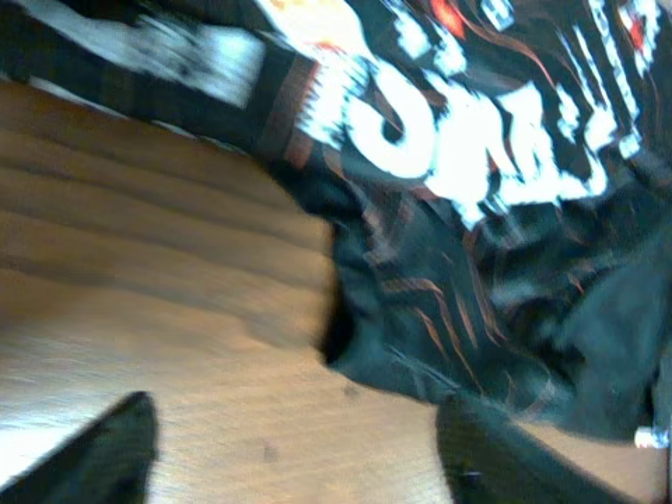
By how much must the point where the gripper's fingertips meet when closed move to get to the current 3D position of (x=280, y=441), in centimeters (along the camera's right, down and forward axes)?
(-1.1, 3.3, 6.4)

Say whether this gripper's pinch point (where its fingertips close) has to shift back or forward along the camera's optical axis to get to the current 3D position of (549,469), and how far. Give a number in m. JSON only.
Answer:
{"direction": "back", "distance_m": 0.029}

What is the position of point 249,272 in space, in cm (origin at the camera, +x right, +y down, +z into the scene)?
(-2.9, 0.7, 14.9)

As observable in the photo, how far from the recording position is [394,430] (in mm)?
193

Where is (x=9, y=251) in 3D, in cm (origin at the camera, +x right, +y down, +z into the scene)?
(-8.2, 0.0, 10.7)

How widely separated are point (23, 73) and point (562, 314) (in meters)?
0.27

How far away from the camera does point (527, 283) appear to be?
0.24 meters

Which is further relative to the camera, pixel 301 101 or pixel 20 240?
pixel 301 101

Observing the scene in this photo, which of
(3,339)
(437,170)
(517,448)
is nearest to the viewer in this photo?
(517,448)

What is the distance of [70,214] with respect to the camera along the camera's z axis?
0.379 ft

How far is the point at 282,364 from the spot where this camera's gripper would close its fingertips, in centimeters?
6.4

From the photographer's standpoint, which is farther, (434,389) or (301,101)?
(434,389)

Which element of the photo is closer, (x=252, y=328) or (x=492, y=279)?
(x=252, y=328)

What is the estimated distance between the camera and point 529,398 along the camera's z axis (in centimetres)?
24.3

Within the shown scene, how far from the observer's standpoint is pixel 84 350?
0.12 m

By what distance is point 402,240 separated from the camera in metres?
0.18

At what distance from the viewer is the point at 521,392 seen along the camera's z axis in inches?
9.36

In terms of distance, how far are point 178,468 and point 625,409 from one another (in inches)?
12.30

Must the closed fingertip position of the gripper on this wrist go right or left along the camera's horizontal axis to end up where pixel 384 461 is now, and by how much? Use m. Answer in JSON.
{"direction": "right", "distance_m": 0.029}

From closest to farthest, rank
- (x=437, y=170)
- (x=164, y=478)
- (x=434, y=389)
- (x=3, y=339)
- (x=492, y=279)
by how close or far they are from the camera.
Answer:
1. (x=3, y=339)
2. (x=164, y=478)
3. (x=437, y=170)
4. (x=434, y=389)
5. (x=492, y=279)

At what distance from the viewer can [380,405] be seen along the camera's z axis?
18.7 centimetres

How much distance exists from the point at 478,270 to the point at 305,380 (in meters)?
0.10

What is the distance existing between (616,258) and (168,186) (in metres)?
0.28

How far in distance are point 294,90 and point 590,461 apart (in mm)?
303

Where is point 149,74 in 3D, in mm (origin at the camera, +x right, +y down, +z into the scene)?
(-50, -48, 118)

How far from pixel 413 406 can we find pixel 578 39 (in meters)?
0.23

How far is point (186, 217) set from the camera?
136 mm
